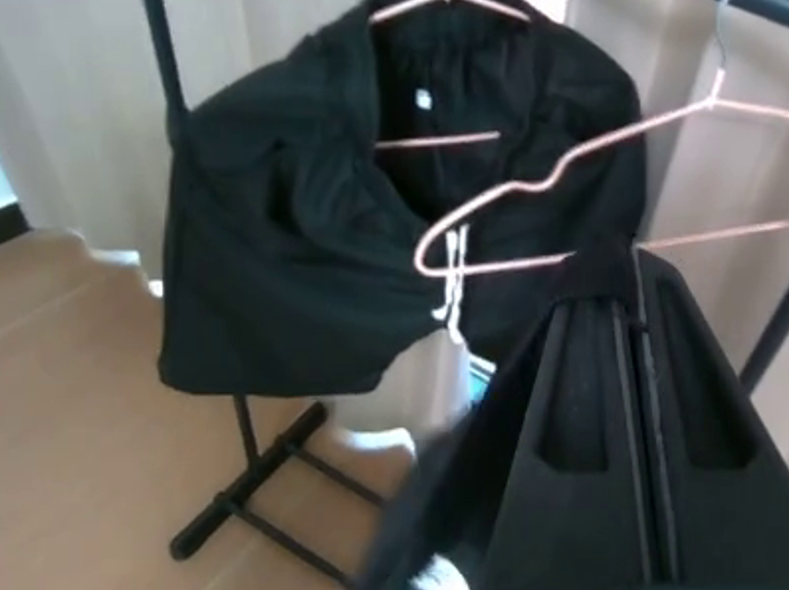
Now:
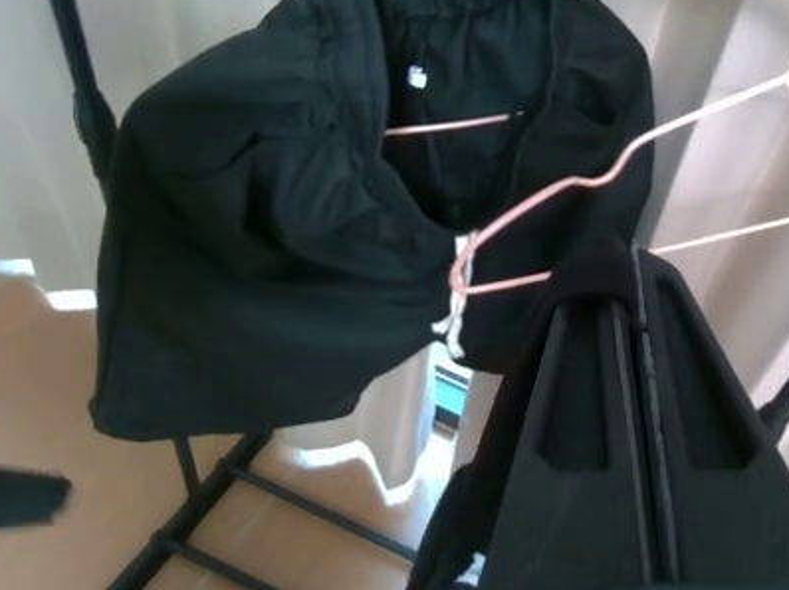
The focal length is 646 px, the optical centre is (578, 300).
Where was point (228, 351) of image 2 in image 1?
[262, 321]
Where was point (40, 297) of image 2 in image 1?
[144, 285]
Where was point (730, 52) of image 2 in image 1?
[704, 80]
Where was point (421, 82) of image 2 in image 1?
[427, 103]
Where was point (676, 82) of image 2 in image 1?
[664, 106]
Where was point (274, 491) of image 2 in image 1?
[322, 469]
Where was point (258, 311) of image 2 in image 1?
[284, 288]
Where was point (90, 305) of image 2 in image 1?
hidden
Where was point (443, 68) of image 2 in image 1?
[446, 92]
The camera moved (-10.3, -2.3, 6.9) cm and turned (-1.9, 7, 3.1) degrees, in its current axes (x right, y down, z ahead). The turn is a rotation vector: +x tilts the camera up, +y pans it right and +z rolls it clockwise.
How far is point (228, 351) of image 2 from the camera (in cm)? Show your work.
In image 1: (262, 321)
Lens distortion: small
Without the rotation = (262, 321) rotated by (1.9, -7, -3.1) degrees = (159, 321)
Disparity in x = 159 - 228 = -69 px
Pixels from centre = 159 - 578 = -419 px
Depth = (focal length * move right - pixels from centre * move ahead) / disparity = (646 * (-10.3) - (-419) * 6.9) / (-69) = (-6653.8 - (-2891.1)) / (-69) = -3762.7 / (-69) = 54.5 cm
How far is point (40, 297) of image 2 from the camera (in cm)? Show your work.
In image 1: (144, 285)
Lens distortion: too large to triangulate
Depth by eye ~ 142.5 cm
